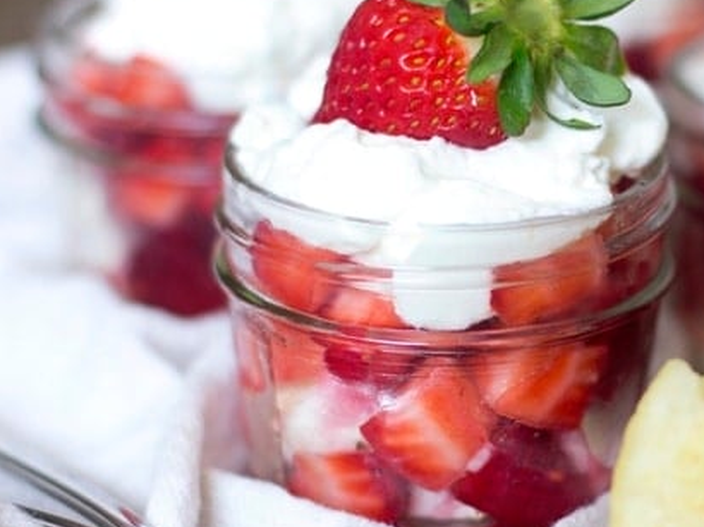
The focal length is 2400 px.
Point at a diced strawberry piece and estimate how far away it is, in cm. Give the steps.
Pixel: (528, 481)
Edges: (454, 484), (605, 481)
Size in pixels = sqrt((605 - 454)^2 + (484 - 481)^2) = 151 px
Real size ≈ 2.5 cm
Distance from the camera = focal length * real size / size in pixels = 2400 * 2.5 / 151 = 39.7 cm
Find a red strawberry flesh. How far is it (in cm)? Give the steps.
Pixel: (407, 76)
Edges: (342, 33), (502, 139)
Size in pixels = sqrt((502 - 342)^2 + (139 - 33)^2) = 192 px
Real size ≈ 3.0 cm
Distance from the camera = focal length * real size / size in pixels = 2400 * 3.0 / 192 = 37.5 cm
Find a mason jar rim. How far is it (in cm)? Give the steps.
Pixel: (445, 335)
Edges: (229, 294), (658, 297)
Size in pixels = sqrt((658 - 229)^2 + (297 - 294)^2) = 429 px
Real size ≈ 7.0 cm
Distance from the camera = focal length * real size / size in pixels = 2400 * 7.0 / 429 = 39.2 cm
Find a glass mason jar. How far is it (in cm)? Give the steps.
Pixel: (445, 361)
Edges: (239, 361), (648, 357)
Size in pixels = sqrt((648 - 239)^2 + (361 - 357)^2) = 409 px
Real size ≈ 6.6 cm
Distance from the camera = focal length * real size / size in pixels = 2400 * 6.6 / 409 = 38.7 cm
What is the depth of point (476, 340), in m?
0.378
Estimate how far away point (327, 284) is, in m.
0.381
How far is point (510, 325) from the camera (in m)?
0.380
